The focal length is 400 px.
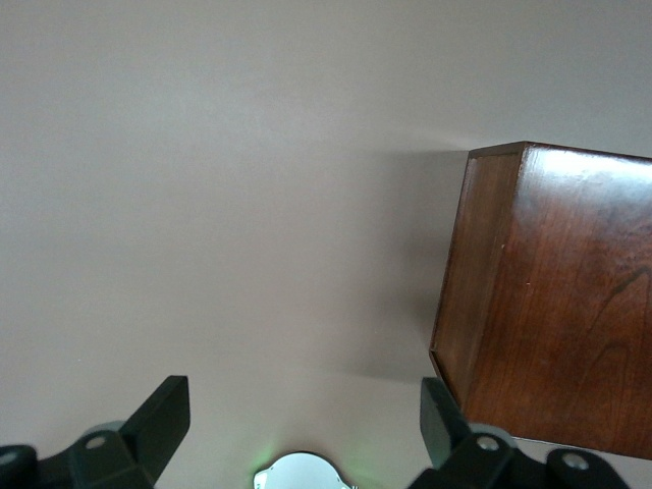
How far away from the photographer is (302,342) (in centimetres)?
69.6

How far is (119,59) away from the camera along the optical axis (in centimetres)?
62.4

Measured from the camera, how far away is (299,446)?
0.736 meters

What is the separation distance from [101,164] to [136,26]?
0.740 feet

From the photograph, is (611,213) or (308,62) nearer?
(611,213)

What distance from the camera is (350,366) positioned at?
2.293ft

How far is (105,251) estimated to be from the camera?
68.7 centimetres

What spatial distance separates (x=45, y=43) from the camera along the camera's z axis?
626 millimetres

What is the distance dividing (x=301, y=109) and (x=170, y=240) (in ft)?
1.024

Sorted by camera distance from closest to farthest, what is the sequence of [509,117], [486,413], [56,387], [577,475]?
[577,475]
[486,413]
[509,117]
[56,387]

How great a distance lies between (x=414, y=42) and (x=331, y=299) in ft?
1.396

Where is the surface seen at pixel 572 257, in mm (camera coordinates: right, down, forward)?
(266, 9, 429)

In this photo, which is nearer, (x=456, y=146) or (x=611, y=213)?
(x=611, y=213)

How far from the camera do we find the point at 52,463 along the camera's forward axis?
103 millimetres

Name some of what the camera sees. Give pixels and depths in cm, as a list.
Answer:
- box (550, 295): 43.9 cm

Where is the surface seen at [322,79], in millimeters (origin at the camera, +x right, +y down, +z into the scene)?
(-11, -262, 611)

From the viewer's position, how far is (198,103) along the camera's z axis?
0.630m

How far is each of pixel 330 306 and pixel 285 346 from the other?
0.111 meters
